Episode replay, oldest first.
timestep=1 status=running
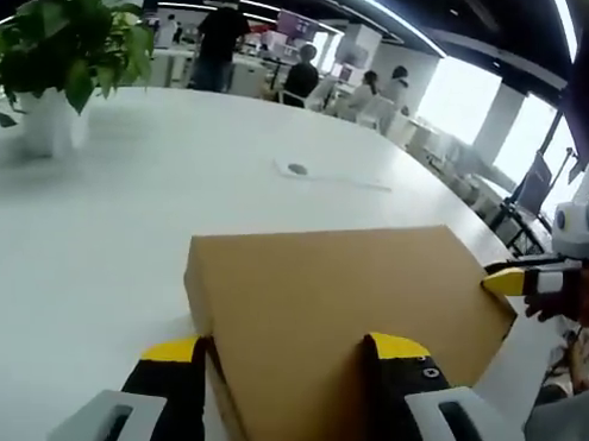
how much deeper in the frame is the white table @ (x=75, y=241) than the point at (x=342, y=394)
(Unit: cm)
about 10.4 cm
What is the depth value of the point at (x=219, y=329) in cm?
about 9.6 cm
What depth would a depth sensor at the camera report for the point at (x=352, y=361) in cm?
about 10.3 cm
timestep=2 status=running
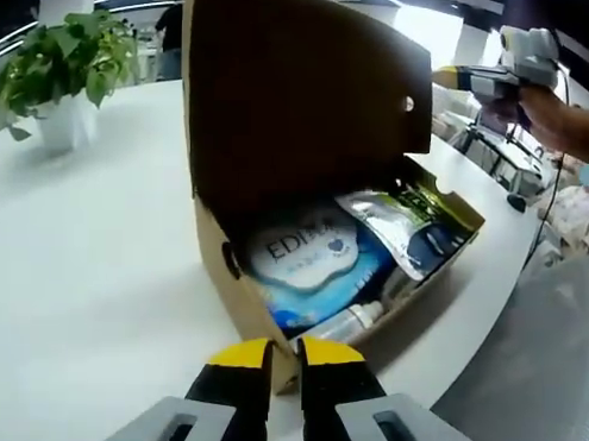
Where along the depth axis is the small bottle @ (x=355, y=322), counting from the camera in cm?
about 19.3 cm
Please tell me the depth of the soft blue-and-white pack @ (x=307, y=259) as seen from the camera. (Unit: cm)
about 22.3 cm
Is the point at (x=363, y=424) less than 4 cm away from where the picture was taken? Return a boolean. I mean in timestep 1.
false
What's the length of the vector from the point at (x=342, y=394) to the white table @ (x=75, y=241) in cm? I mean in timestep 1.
about 28.1 cm
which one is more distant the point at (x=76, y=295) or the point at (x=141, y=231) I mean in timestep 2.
the point at (x=141, y=231)
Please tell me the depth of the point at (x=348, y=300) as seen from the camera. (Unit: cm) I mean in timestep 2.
about 20.9 cm
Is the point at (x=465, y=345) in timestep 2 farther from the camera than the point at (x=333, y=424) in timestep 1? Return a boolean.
true
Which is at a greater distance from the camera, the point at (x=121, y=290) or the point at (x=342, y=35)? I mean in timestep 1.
the point at (x=342, y=35)
